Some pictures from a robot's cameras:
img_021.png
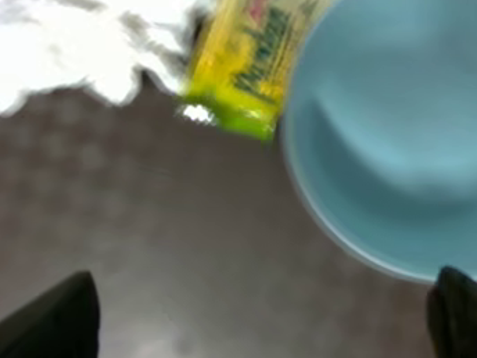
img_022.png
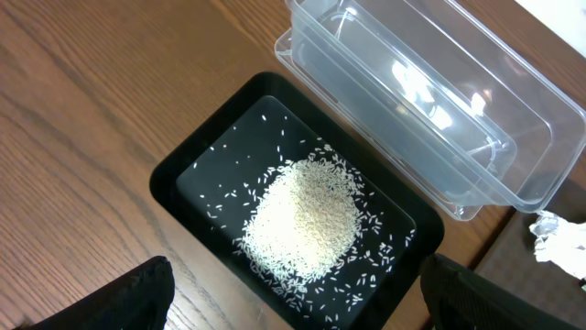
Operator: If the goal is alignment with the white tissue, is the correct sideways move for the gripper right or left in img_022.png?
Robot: right
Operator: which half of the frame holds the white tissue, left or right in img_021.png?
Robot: left
